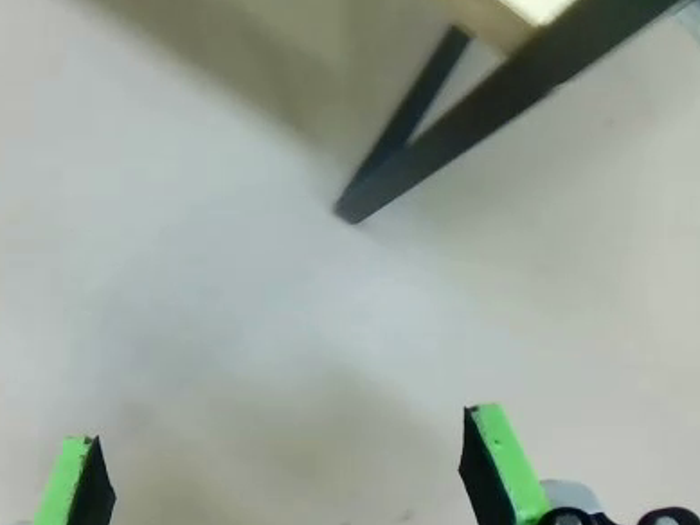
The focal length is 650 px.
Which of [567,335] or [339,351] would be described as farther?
[567,335]

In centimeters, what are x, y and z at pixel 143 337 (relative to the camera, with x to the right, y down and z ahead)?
(-7.9, 2.9, 24.1)

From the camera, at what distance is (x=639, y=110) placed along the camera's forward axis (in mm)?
313

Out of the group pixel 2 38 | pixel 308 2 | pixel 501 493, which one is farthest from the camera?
pixel 308 2

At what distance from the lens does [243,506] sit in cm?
24.3

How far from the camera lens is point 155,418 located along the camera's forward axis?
23.8cm

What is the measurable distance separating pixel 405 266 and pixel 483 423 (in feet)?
0.470

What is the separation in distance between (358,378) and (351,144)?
9.7cm

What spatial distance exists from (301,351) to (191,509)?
0.077 meters

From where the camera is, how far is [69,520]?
0.098m

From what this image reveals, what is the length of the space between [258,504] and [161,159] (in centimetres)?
14.4

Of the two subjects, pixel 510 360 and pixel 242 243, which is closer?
pixel 242 243

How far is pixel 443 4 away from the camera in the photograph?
0.118 m

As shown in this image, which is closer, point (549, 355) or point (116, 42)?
point (116, 42)

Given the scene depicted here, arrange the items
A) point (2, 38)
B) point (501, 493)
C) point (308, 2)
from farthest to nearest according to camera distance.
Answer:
point (308, 2) > point (2, 38) > point (501, 493)

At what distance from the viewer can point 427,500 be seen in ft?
0.857

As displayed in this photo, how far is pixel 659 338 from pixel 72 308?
0.889 ft

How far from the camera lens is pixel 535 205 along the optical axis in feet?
0.948

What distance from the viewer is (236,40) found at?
263 millimetres

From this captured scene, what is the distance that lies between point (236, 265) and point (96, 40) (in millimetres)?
114

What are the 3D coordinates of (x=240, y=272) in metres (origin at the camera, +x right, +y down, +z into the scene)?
(-0.043, 0.004, 0.253)

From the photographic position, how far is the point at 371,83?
27.6 centimetres

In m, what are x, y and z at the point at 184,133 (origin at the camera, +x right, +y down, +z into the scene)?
(-0.067, -0.052, 0.254)
